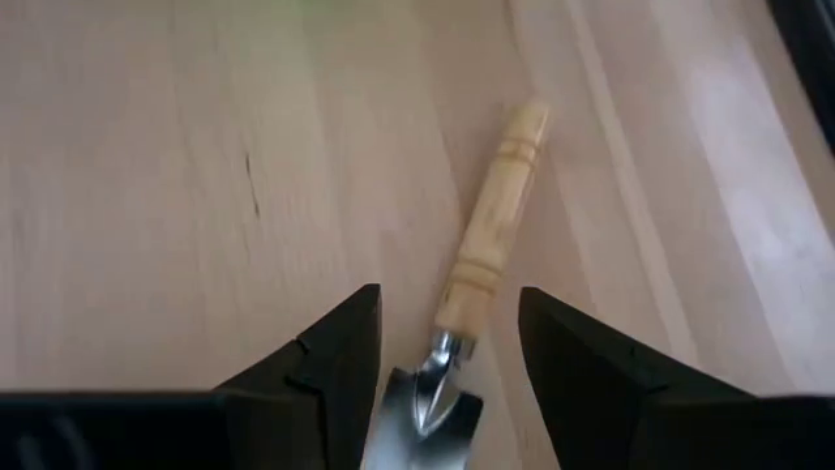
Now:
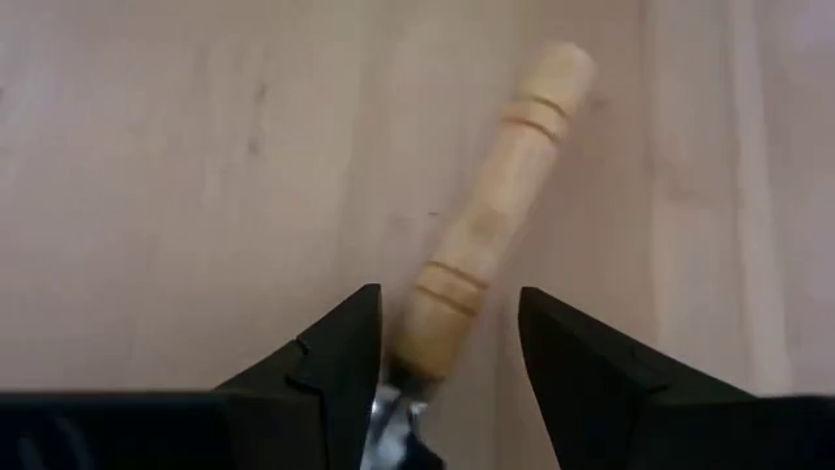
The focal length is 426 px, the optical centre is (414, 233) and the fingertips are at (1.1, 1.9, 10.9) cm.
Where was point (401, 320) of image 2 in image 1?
[440, 301]
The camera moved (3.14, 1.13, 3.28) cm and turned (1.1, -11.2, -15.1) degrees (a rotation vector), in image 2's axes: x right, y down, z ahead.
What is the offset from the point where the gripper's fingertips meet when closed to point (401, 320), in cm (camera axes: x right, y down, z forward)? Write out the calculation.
In image 1: (440, 301)
Lens distortion: small
Corrected for the turn = (440, 301) rotated by (-1.1, 11.2, 15.1) degrees = (504, 327)
Parallax in x = 504 - 401 = 103 px
Pixels from centre = 504 - 414 = 90 px
Depth = (focal length · move right - pixels from centre · move ahead) / parallax = (426 · 3.14 - 90 · 3.28) / 103 = (1337.64 - 295.2) / 103 = 1042.44 / 103 = 10.1 cm
Right of the camera = (x - centre x) · depth / focal length = (401 - 414) · 10.1 / 426 = -0.3 cm
Down from the camera = (y - centre y) · depth / focal length = (320 - 233) · 10.1 / 426 = 2.1 cm
From the fingertips = (right, down, depth) - fingertips = (-0.3, 2.1, 10.1) - (1.1, 1.9, 10.9) = (-1.4, 0.2, -0.8) cm
Would closing now pinch that exact spot? yes
